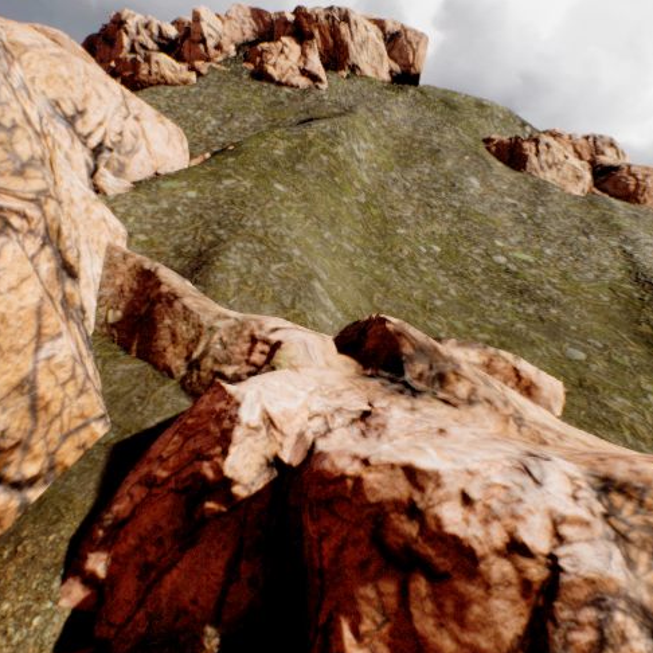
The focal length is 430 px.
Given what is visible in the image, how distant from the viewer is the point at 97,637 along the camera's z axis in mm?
11258

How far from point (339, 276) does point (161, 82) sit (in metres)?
52.0

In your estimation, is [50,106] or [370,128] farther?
[370,128]

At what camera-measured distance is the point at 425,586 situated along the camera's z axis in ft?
30.5

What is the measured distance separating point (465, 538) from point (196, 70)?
250 ft

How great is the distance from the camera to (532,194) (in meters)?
52.4

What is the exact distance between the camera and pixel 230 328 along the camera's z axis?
19918mm

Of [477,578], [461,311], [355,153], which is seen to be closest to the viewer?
[477,578]

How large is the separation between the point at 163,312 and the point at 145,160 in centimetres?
1871

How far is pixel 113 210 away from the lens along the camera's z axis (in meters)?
26.8

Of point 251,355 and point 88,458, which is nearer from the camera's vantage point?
point 88,458

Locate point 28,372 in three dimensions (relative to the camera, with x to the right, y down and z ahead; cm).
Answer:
(-845, 128, 1238)

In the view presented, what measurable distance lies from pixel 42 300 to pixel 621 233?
52.7 m

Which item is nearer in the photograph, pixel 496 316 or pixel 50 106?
pixel 50 106

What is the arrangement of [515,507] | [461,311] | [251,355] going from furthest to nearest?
[461,311]
[251,355]
[515,507]

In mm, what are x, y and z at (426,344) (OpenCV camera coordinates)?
(4821, 815, 20737)

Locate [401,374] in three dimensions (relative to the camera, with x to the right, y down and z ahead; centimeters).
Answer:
(339, 211, 1966)

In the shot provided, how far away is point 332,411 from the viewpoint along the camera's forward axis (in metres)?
15.5

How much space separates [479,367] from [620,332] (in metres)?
14.7

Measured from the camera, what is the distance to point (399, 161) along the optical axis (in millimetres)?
50778

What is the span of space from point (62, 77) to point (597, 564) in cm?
3112

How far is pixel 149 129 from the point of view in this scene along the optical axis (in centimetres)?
3293

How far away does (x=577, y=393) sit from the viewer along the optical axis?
23723 mm
